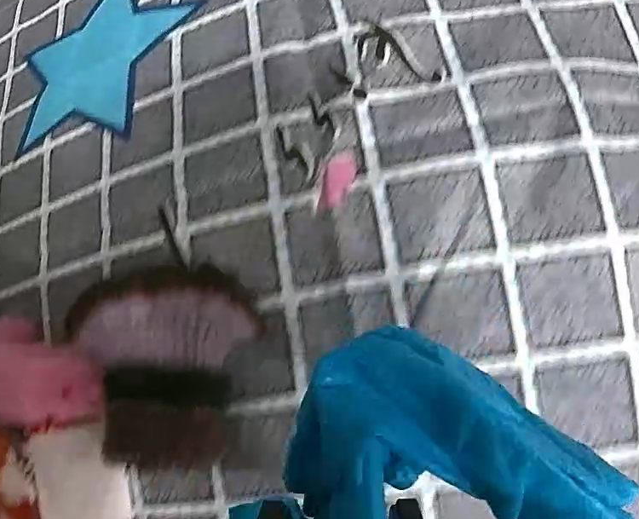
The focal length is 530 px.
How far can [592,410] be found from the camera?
174 millimetres

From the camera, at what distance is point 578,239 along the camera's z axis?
0.19m

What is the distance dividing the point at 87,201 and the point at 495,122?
20.0cm

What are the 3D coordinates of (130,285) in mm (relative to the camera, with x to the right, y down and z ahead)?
(-88, 9, 238)

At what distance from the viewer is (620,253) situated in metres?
0.18

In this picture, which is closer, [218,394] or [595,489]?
[595,489]

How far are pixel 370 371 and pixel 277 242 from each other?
0.12 metres

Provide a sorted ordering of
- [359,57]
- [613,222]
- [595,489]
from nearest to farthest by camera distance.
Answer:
[595,489] → [613,222] → [359,57]

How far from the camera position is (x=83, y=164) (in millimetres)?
266

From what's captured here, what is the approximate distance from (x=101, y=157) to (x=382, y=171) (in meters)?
0.15

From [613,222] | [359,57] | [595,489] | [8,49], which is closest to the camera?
[595,489]

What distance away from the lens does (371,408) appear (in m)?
0.10

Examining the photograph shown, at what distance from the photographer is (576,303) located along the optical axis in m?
0.18

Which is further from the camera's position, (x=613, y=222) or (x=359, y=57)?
(x=359, y=57)

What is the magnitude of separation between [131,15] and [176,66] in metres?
0.06

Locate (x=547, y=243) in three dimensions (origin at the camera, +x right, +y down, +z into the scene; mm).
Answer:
(87, -9, 191)

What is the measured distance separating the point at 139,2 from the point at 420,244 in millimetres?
227

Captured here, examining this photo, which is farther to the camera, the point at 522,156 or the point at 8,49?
the point at 8,49

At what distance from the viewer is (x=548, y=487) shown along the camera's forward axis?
87mm

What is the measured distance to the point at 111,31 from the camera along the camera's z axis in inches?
11.17

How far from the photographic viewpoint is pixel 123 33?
279 mm

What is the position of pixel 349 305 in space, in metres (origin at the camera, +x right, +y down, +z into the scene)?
(0.012, 0.018, 0.207)

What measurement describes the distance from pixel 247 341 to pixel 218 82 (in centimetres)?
12.9
